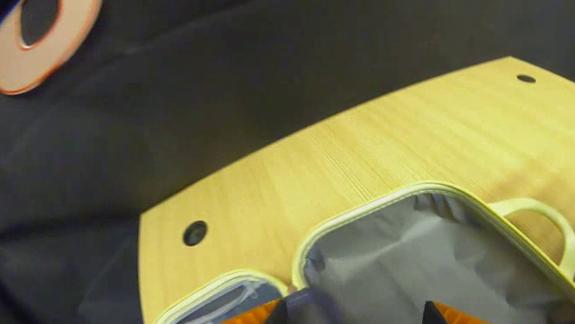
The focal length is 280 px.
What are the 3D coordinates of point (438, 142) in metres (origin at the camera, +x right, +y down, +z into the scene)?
(0.248, -0.043, 0.411)

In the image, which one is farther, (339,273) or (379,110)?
(379,110)

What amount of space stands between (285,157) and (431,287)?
34.7cm

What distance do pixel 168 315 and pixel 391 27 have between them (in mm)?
616

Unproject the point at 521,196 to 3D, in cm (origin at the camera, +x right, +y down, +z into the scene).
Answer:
(31.7, 4.6, 27.7)

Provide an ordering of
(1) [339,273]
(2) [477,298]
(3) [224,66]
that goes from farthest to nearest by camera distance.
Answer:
(3) [224,66] > (1) [339,273] > (2) [477,298]

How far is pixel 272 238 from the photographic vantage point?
0.372m

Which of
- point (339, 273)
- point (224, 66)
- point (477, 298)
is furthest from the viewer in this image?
point (224, 66)

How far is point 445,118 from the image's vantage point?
0.451 m

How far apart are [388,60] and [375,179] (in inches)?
11.55

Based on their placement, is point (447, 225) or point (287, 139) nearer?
point (447, 225)

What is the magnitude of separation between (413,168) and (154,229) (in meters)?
0.480

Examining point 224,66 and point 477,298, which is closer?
point 477,298

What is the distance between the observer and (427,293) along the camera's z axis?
0.767ft

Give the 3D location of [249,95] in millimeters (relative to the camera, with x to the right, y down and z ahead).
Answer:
(-70, -130, 464)

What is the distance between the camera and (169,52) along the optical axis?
14.44 inches

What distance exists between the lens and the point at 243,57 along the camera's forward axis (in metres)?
0.413

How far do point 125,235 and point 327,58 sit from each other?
55.8 cm

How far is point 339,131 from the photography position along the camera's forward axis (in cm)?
51.2

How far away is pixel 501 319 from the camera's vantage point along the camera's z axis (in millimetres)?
169

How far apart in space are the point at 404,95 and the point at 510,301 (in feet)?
1.639

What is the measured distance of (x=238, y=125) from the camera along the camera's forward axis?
1.633 ft

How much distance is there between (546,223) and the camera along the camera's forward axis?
23.1 centimetres
